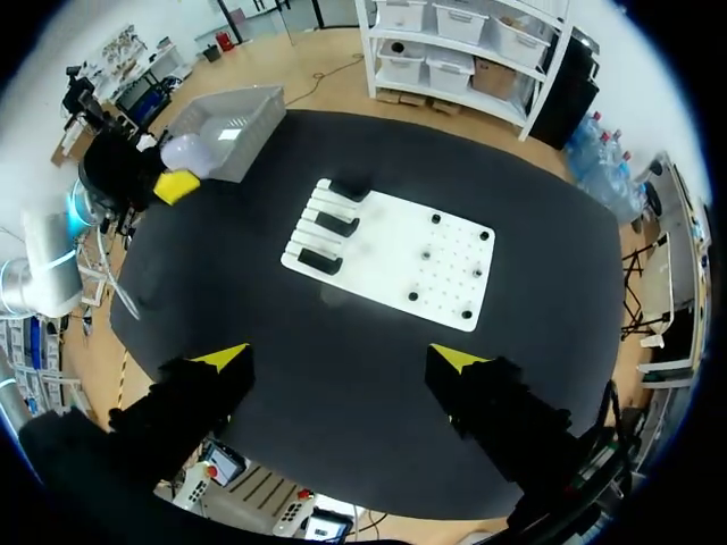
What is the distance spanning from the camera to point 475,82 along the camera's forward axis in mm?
1110

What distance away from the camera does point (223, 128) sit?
0.494 m

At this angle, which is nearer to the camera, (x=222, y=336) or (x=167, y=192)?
(x=167, y=192)

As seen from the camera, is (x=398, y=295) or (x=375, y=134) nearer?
(x=398, y=295)

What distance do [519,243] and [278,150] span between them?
46.9 cm

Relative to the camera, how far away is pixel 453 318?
0.295 m

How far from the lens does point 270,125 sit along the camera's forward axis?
1.417 feet

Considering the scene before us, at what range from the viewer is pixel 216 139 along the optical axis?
48.7 centimetres

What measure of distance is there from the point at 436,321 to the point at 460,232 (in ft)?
0.444

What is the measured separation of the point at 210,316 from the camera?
35.0cm

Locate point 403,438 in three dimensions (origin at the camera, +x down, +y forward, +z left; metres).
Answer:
(0.240, 0.261, -0.075)

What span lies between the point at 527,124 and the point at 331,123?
1.542m

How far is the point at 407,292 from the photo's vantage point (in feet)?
1.032

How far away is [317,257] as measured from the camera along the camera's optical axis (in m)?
0.322

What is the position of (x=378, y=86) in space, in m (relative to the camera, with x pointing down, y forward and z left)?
(-1.334, 1.426, -0.223)

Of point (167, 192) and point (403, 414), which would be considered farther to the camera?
point (403, 414)

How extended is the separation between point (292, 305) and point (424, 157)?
33.0cm

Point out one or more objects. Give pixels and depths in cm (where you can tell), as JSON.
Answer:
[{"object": "board", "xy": [385, 259], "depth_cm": 33.1}, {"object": "box", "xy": [233, 135]}, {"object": "case", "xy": [183, 149], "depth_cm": 13.9}]
